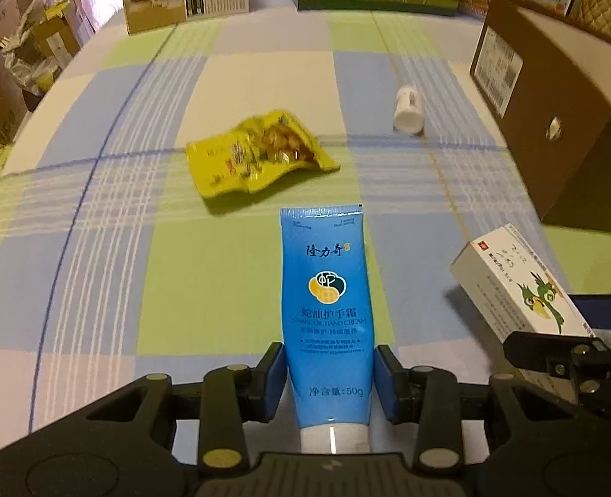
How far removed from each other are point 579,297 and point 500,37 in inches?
11.42

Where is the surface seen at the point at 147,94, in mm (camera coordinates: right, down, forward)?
(-166, -160, 340)

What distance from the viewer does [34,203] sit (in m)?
0.255

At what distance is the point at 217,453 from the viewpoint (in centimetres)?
6.1

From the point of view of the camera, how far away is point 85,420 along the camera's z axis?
6.5cm

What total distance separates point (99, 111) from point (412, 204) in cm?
32.2

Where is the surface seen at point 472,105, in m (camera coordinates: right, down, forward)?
(0.177, -0.157, 0.350)

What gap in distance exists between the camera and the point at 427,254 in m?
0.237

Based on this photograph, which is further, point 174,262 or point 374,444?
point 174,262

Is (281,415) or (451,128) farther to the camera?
(451,128)

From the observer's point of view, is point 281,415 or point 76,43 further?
point 76,43

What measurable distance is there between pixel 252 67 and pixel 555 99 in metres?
0.301

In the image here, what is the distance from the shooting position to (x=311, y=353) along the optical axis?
0.150 m

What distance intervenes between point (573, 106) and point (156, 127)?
0.345 metres

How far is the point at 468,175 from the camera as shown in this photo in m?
0.286

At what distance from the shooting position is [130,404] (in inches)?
3.15

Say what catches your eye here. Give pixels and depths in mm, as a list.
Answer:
- yellow snack bag [257,158]: 268 mm
- blue hand cream tube [325,304]: 164 mm
- small white bottle [410,110]: 290 mm
- table [143,265]: 226 mm
- open brown box [605,145]: 182 mm

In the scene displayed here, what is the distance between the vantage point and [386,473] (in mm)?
55
